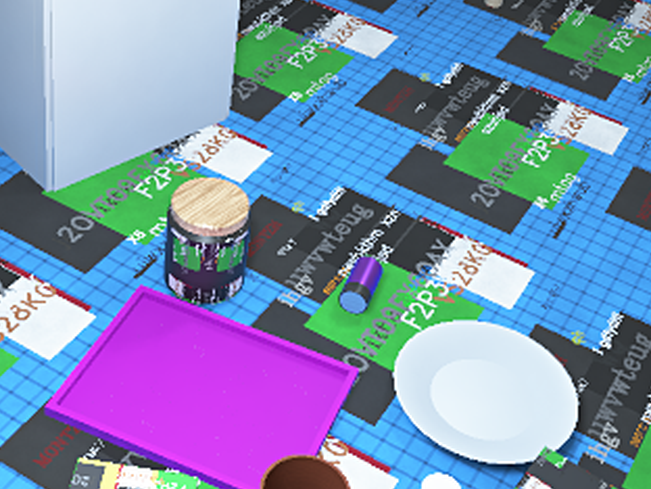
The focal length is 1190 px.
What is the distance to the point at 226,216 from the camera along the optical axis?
4.038ft

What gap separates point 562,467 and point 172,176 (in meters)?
0.59

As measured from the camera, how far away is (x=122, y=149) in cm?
143.9

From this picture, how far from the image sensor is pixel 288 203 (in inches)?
56.56

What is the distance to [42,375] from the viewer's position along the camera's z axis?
3.903ft

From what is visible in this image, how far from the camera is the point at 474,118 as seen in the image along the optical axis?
5.323 feet

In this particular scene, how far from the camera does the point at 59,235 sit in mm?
1343

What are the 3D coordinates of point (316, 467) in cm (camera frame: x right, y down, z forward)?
(-0.8, 19.0, 103.6)

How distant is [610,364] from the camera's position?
51.40 inches

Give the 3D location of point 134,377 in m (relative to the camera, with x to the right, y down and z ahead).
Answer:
(-0.191, 0.132, 1.200)

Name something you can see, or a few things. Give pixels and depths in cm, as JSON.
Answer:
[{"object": "battery", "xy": [359, 285], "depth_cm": 129.8}]

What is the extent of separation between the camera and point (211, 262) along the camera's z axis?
1243 millimetres
